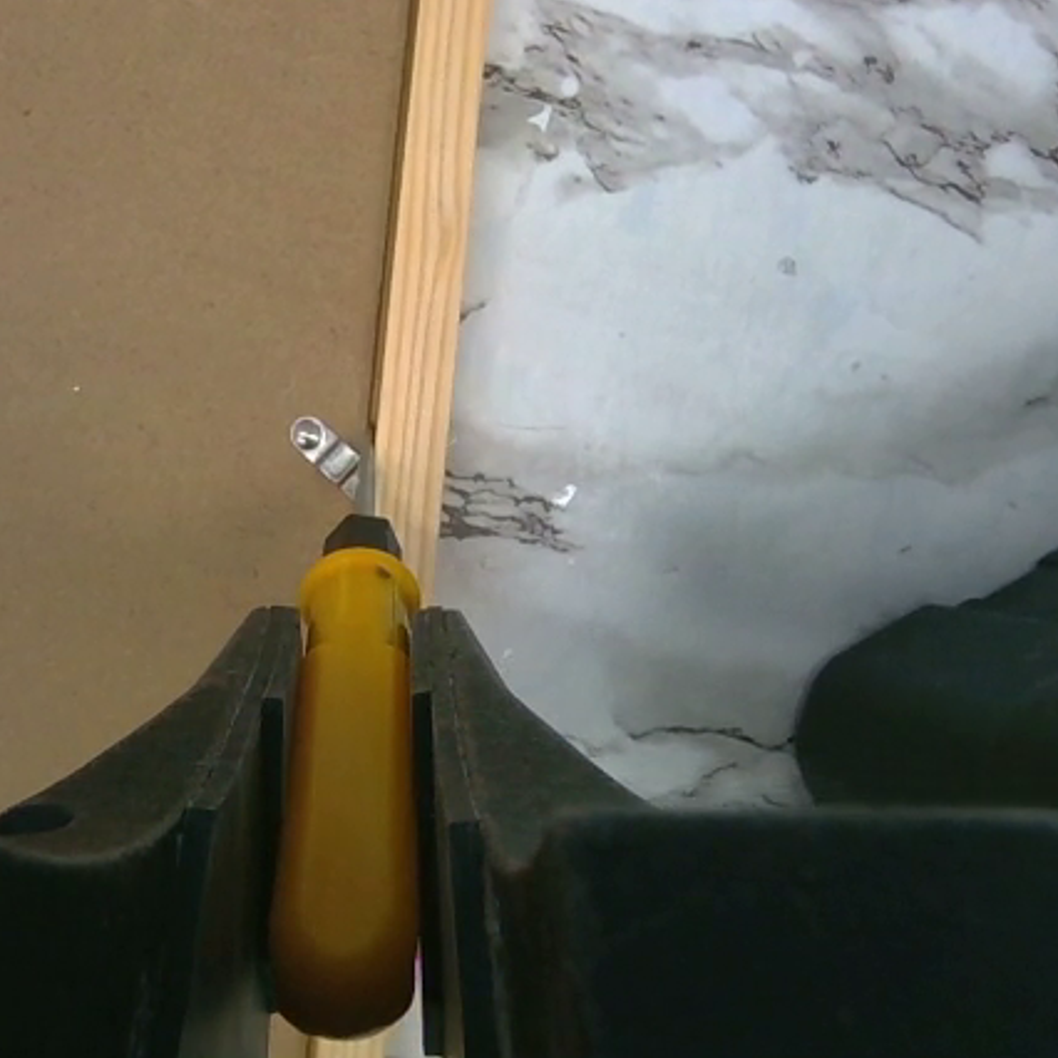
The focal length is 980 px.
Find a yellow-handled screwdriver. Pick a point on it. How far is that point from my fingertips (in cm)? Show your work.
Where the fingertips would meet: at (361, 633), depth ≈ 14.9 cm
Yellow-handled screwdriver: at (341, 922), depth ≈ 9.2 cm
Ahead = object depth − fingertip depth = 9.2 − 14.9 = -5.7 cm
Right of the fingertips ≈ 0.0 cm
Down from the fingertips ≈ 2.0 cm
Distance = √(ahead² + right² + down²) = √((-5.7)² + 0.0² + 2.0²) = 6.0 cm
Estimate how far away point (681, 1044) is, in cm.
3.3
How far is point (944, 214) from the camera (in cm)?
22.5
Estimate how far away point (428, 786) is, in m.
0.107
